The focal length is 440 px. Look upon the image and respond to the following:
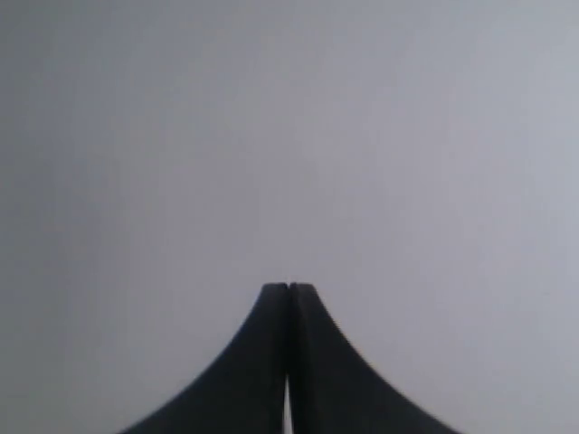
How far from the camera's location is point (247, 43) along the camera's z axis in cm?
43.7

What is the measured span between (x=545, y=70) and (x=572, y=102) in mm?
38

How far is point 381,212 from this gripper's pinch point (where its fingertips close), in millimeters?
313

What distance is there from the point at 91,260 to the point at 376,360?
29.2 centimetres

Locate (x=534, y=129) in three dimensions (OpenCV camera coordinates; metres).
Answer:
(0.227, -0.062, 0.415)

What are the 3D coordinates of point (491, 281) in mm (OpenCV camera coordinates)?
(186, 77, 409)

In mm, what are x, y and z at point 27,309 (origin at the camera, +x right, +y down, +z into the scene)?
(-261, 113, 451)

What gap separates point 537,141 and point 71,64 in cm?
45.6

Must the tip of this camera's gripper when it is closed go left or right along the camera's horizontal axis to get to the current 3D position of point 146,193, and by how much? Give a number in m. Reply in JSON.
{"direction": "left", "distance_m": 0.142}

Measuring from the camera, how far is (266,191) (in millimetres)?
431

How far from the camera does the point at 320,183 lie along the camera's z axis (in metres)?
0.43

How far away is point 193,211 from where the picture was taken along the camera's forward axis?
0.44 m

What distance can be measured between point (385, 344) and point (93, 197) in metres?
0.32

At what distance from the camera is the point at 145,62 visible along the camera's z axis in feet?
1.46

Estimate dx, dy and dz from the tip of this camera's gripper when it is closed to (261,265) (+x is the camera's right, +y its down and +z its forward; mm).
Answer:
(-27, 34, 310)

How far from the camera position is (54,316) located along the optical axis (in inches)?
17.69

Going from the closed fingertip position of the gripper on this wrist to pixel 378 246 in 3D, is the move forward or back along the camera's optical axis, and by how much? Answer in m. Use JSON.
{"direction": "forward", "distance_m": 0.299}

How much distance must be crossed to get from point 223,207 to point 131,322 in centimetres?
14.6

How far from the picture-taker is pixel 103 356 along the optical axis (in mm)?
445

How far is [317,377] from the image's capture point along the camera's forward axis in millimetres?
74

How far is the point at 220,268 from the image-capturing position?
0.43 meters

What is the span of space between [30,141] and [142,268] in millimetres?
171
